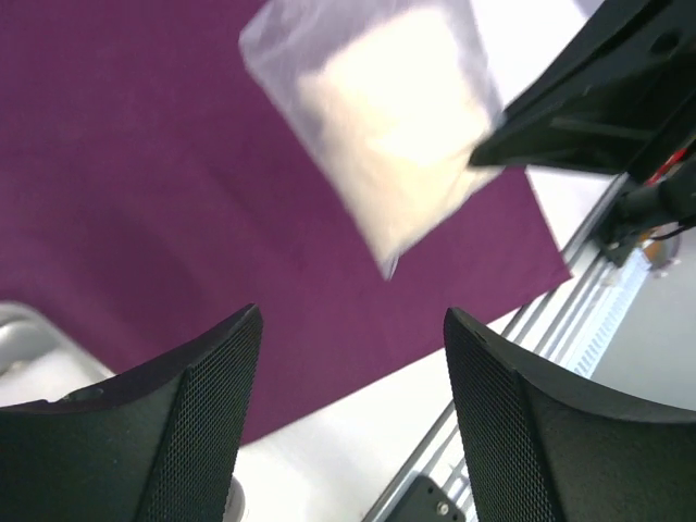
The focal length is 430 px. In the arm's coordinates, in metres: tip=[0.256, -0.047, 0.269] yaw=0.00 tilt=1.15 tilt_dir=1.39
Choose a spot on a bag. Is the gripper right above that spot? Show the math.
Bag: pixel (386, 121)
Spot straight below the gripper: (244, 353)
Error right in the image ~ 0.011 m
Error up in the image ~ 0.080 m
Image right, in the arm's axes = (cos(yaw), sin(yaw)) = (cos(0.00), sin(0.00)) = (1.000, 0.000)
Image up, in the arm's axes = (-sin(yaw), cos(yaw)) = (0.000, 1.000)
Move = error right * image right + error up * image up = 0.011 * (1.000, 0.000) + 0.080 * (0.000, 1.000) = (0.011, 0.080) m
New position = tip + move = (0.256, -0.047) + (0.011, 0.080) = (0.267, 0.033) m
Distance to move = sqrt(0.011**2 + 0.080**2) = 0.081 m
Lined up (within 0.02 m)? 0.081 >= 0.02, so no
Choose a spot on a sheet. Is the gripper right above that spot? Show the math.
Sheet: pixel (143, 196)
Spot straight below the gripper: (244, 353)
Error right in the image ~ -0.100 m
Error up in the image ~ 0.134 m
Image right, in the arm's axes = (cos(yaw), sin(yaw)) = (cos(0.00), sin(0.00)) = (1.000, 0.000)
Image up, in the arm's axes = (-sin(yaw), cos(yaw)) = (0.000, 1.000)
Move = error right * image right + error up * image up = -0.100 * (1.000, 0.000) + 0.134 * (0.000, 1.000) = (-0.100, 0.134) m
New position = tip + move = (0.256, -0.047) + (-0.100, 0.134) = (0.156, 0.087) m
Distance to move = sqrt((-0.100)**2 + 0.134**2) = 0.167 m
Lined up (within 0.02 m)? 0.167 >= 0.02, so no
